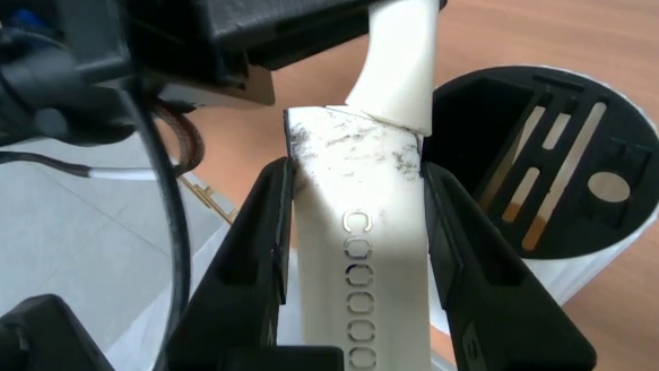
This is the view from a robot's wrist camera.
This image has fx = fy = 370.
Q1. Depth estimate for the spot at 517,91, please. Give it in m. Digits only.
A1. 0.24

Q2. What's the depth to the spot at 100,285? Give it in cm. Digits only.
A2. 112

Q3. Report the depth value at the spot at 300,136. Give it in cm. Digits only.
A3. 15

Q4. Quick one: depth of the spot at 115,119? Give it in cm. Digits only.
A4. 17

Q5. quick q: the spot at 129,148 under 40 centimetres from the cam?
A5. no

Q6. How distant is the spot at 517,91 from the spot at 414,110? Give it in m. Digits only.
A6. 0.14

